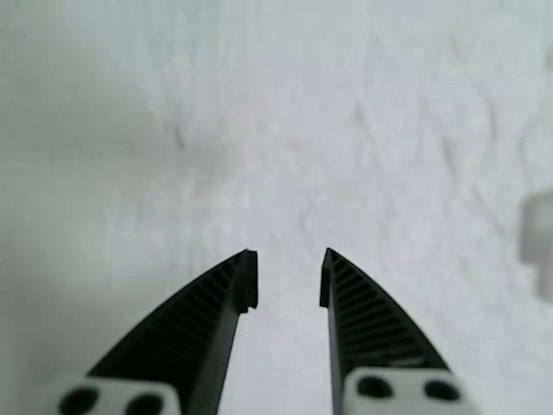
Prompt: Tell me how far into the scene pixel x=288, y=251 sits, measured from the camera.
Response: approximately 178 mm

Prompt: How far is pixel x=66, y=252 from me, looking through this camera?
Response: approximately 181 mm

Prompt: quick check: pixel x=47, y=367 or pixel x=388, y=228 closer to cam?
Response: pixel x=388, y=228

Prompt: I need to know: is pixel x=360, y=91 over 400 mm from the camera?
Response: no

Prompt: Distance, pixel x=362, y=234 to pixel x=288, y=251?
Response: approximately 34 mm

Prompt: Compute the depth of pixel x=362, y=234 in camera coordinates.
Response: approximately 175 mm

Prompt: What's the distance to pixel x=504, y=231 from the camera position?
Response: approximately 172 mm

